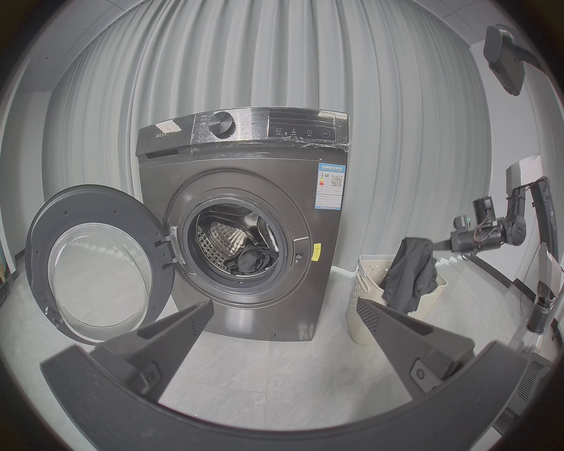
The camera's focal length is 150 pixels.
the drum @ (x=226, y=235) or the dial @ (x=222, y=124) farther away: The drum
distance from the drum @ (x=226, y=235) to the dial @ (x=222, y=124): 51.2 cm
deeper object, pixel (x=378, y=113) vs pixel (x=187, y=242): Pixel (x=378, y=113)
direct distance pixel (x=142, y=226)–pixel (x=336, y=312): 92.5 cm
